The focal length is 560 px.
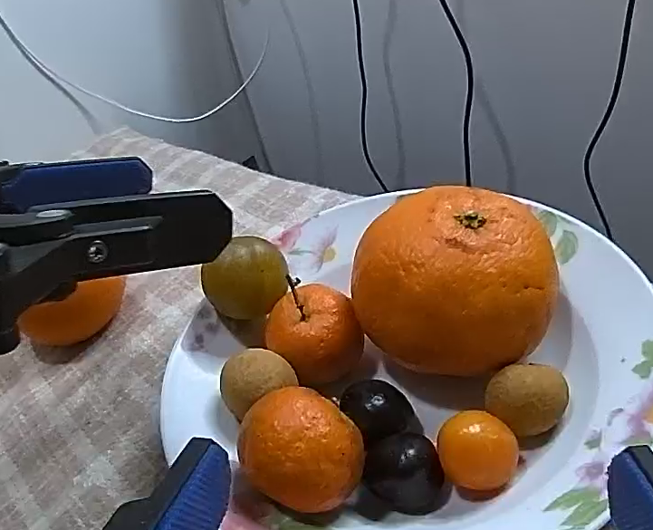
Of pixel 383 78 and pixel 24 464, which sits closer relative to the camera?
pixel 24 464

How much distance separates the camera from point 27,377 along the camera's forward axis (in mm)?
271

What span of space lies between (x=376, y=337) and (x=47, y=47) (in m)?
0.455

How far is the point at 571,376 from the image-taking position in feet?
0.578

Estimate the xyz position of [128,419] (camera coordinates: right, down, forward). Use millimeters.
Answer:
(-90, 67, 231)

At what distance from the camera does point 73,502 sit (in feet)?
0.659

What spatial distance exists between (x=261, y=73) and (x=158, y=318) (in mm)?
399

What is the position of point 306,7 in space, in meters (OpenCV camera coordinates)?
(-0.026, -0.245, 0.495)

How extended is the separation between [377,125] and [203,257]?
16.29 inches

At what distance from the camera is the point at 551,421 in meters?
0.159

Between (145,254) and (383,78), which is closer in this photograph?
(145,254)

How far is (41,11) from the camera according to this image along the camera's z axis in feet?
1.431

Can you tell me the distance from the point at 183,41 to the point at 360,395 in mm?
511

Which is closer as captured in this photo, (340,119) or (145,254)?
(145,254)

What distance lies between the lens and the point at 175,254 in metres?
0.139

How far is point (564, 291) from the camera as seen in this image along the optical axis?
19.8 cm

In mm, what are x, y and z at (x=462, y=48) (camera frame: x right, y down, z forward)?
(102, -172, 407)

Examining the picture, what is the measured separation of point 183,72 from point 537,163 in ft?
1.267

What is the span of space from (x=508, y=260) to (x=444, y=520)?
8.3 cm

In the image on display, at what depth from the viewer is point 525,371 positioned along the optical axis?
16.7 cm

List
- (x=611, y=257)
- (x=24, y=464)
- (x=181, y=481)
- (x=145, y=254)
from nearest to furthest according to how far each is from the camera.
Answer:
(x=181, y=481) → (x=145, y=254) → (x=611, y=257) → (x=24, y=464)

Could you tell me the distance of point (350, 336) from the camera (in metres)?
0.199

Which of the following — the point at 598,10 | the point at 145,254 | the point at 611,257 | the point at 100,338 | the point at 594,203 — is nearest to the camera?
the point at 145,254
